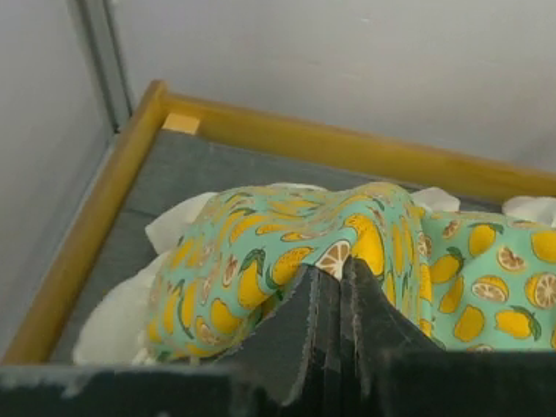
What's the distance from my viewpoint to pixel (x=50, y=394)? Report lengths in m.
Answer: About 0.035 m.
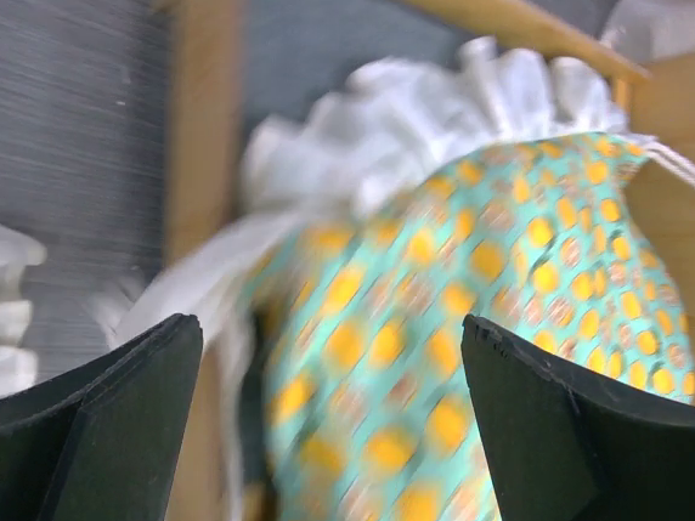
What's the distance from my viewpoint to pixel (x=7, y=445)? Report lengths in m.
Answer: About 0.060 m.
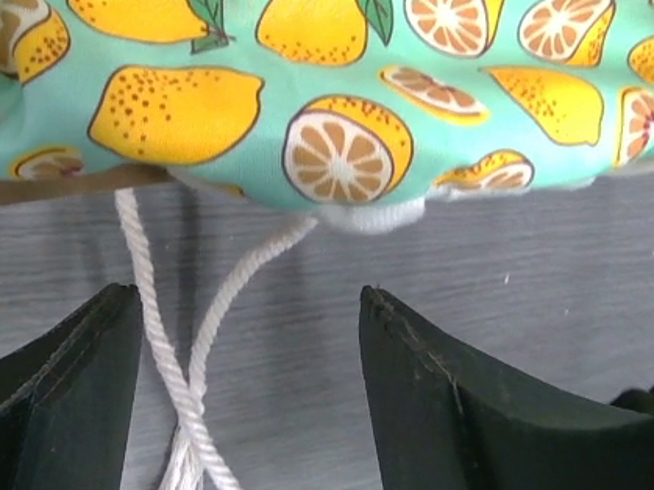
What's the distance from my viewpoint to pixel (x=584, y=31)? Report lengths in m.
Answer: About 0.124 m.
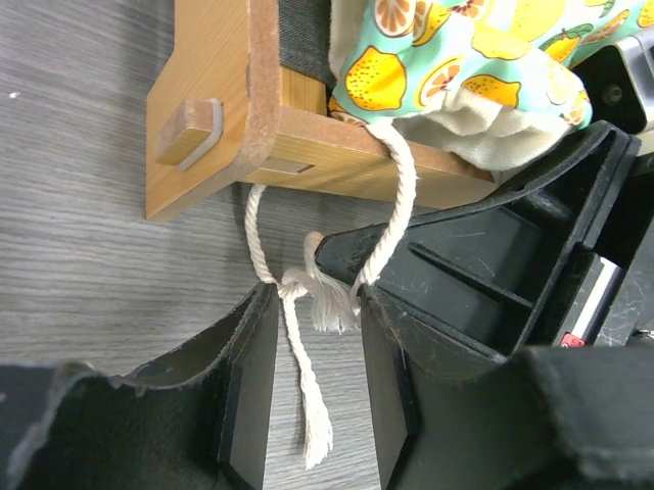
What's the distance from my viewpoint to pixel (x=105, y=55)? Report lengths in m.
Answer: About 0.183 m.
